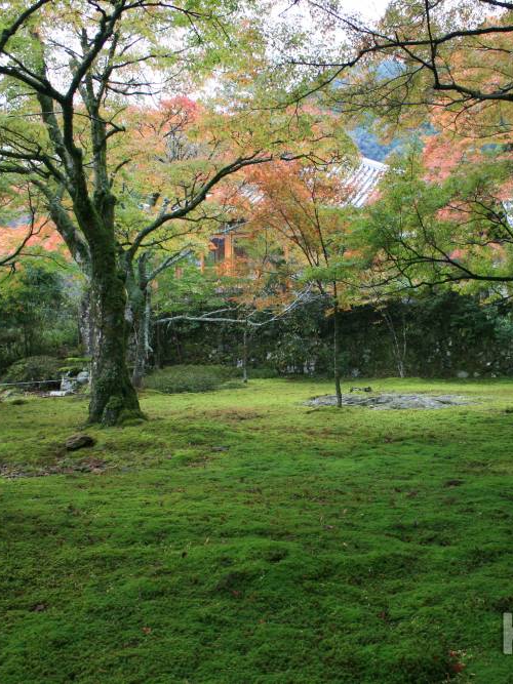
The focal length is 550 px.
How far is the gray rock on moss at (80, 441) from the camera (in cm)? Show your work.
Opposite edges: (64, 446), (95, 439)
Actual size: about 33.5 cm
Apparent size = sqrt((95 - 64)^2 + (446 - 439)^2) = 32 px
Distance from the camera = focal length * actual size / apparent size = 550 * 33.5 / 32 = 575.8 cm
